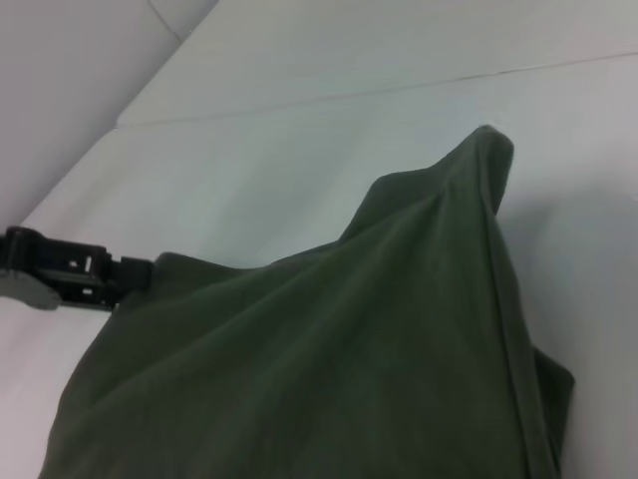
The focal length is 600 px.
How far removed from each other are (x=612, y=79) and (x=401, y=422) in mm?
247

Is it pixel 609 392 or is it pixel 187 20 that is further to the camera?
pixel 187 20

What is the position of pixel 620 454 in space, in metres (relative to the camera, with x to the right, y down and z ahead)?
(0.110, 0.080, 0.228)

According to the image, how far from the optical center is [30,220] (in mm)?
779

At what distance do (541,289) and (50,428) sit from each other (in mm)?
355

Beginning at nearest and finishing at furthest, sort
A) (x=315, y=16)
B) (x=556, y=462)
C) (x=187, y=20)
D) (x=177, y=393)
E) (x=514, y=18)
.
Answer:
(x=556, y=462) → (x=177, y=393) → (x=514, y=18) → (x=315, y=16) → (x=187, y=20)

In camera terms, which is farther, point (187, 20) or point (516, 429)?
point (187, 20)

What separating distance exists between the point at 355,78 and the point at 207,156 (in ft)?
0.557

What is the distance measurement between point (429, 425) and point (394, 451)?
0.063 ft

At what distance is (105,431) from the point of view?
371 millimetres

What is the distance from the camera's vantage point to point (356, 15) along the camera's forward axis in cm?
65.2

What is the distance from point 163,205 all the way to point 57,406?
0.699 feet

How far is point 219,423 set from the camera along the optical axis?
33.0 cm

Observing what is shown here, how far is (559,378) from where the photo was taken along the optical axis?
260 mm

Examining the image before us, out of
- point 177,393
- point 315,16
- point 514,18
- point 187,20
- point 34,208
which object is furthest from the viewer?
point 187,20

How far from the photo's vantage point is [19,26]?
80.3cm

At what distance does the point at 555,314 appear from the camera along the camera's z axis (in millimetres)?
282

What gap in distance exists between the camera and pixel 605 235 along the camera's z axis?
297mm

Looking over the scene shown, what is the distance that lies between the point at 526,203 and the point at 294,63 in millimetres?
387

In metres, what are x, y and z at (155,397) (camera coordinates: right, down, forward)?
(-0.102, 0.094, 0.365)

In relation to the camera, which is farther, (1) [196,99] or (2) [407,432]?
(1) [196,99]

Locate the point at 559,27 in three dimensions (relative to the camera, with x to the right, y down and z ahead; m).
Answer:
(0.168, -0.153, 0.437)

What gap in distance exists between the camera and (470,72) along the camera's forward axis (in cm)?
45.9
